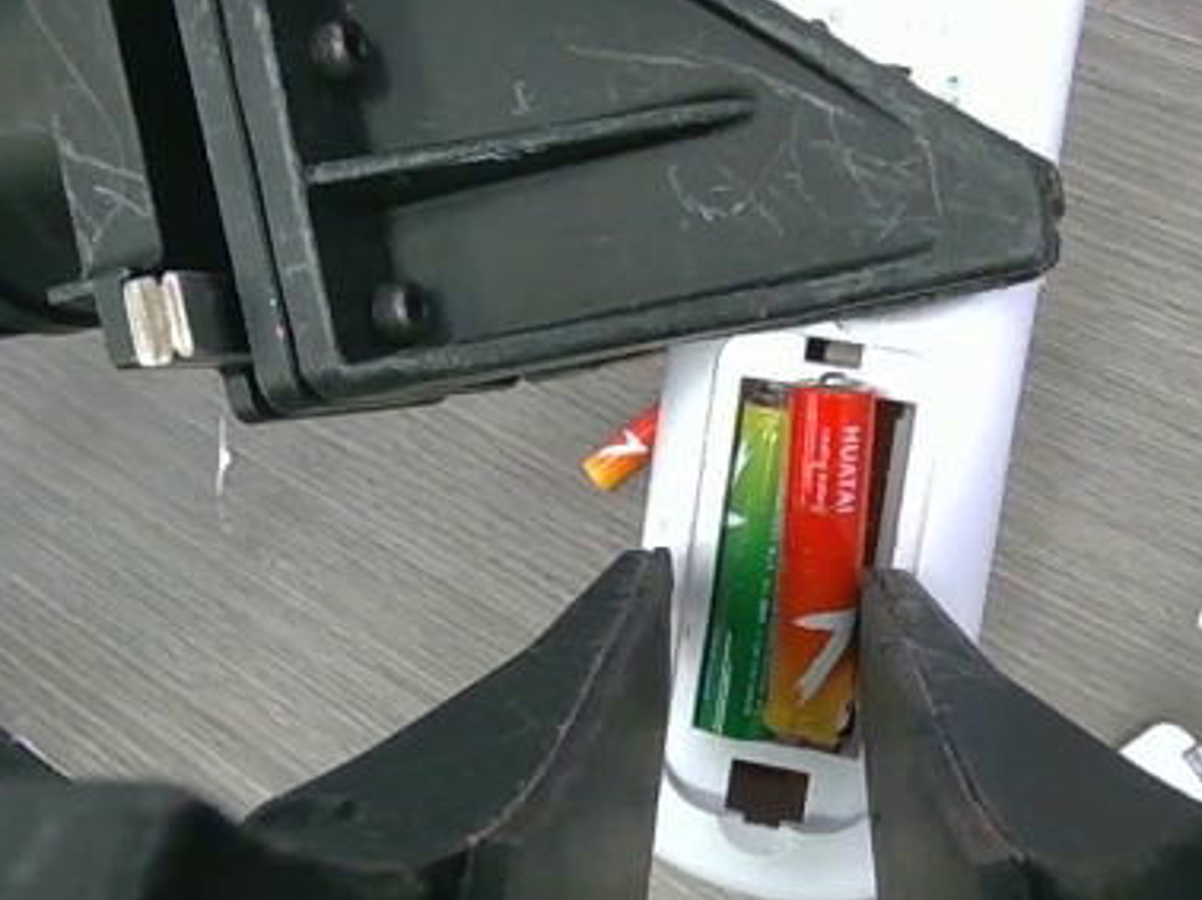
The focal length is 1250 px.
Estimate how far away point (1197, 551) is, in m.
0.303
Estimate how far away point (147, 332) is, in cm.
12.6
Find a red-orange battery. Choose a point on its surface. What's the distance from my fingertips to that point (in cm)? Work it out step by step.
Where the fingertips would meet: pixel (760, 595), depth ≈ 14.9 cm
Red-orange battery: pixel (825, 539), depth ≈ 14.6 cm
Ahead = object depth - fingertip depth = 14.6 - 14.9 = -0.3 cm
Right of the fingertips ≈ 0.8 cm
Down from the fingertips ≈ -0.7 cm
Total distance = √(ahead² + right² + down²) = √((-0.3)² + 0.8² + (-0.7)²) = 1.1 cm
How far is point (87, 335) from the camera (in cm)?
38.2
